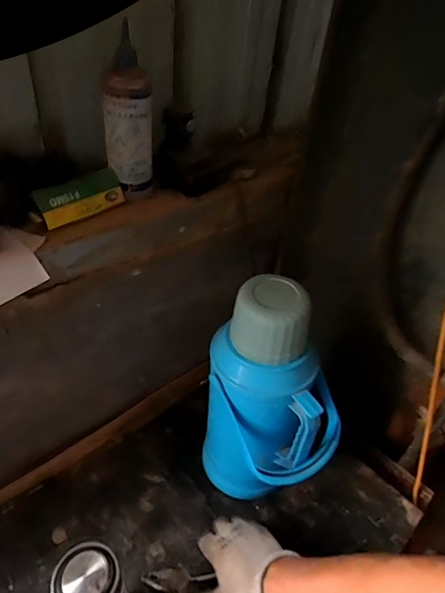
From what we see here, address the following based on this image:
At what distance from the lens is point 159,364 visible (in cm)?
75.6

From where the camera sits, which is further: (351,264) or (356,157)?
(351,264)

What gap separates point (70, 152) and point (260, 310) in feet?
1.235

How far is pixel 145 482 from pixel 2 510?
0.223 m

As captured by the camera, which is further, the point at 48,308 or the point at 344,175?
the point at 344,175

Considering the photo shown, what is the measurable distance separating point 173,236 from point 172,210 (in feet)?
0.133

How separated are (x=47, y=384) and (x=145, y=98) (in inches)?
16.77

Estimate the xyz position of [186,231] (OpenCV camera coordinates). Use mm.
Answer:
(-55, -98, 633)

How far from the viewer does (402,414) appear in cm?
81.6

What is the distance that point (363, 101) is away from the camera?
62.5cm

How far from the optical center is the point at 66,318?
568 millimetres

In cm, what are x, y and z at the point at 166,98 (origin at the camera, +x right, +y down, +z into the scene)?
(-8.9, -31.2, 65.6)

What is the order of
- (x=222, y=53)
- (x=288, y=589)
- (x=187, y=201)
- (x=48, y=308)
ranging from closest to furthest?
(x=288, y=589) < (x=48, y=308) < (x=187, y=201) < (x=222, y=53)

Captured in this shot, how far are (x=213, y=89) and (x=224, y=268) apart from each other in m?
0.301

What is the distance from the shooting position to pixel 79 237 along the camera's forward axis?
1.782ft

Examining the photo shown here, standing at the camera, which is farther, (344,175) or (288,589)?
(344,175)

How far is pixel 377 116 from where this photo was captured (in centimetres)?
62.3

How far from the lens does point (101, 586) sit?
0.420m

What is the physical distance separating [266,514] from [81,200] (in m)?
0.556

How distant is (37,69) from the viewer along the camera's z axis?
540 millimetres

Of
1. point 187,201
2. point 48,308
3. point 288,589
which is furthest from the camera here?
point 187,201

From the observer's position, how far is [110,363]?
27.00 inches

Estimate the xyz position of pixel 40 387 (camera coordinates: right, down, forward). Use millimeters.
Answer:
(-270, 136, 618)
